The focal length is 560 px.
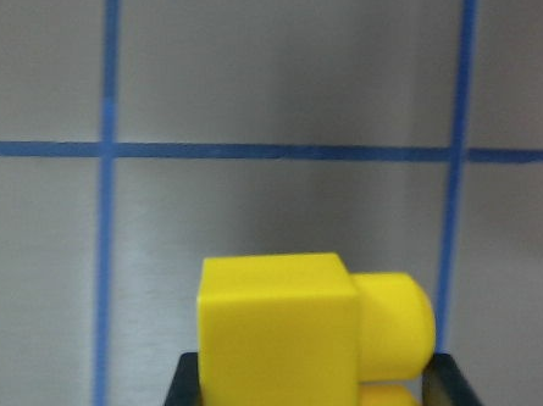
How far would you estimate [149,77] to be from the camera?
0.374 m

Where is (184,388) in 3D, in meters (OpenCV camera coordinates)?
(-0.020, 0.043, 0.135)

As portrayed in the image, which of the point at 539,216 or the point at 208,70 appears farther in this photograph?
the point at 539,216

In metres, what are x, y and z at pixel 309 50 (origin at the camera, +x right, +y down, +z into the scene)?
(0.025, -0.103, 0.375)

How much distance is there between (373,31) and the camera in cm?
37.4

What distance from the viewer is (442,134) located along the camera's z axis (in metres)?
0.388

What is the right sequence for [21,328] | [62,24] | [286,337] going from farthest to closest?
[21,328], [62,24], [286,337]

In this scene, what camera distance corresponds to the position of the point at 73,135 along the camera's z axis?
378mm

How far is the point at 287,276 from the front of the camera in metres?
0.156

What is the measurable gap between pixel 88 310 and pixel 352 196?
0.653 ft

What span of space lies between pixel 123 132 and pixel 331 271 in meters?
0.257

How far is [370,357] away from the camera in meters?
0.153

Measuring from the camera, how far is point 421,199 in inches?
15.55

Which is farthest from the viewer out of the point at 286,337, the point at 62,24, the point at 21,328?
the point at 21,328

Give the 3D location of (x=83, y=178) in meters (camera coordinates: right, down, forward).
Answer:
(-0.127, -0.017, 0.383)

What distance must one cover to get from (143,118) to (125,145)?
22 mm

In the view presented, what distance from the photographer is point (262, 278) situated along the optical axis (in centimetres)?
15.4

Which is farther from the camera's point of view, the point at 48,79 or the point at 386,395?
the point at 48,79

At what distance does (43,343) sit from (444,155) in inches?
12.13

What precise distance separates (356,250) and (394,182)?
55 mm

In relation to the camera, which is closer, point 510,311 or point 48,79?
point 48,79

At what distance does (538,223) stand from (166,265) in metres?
0.264

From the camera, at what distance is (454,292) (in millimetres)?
407
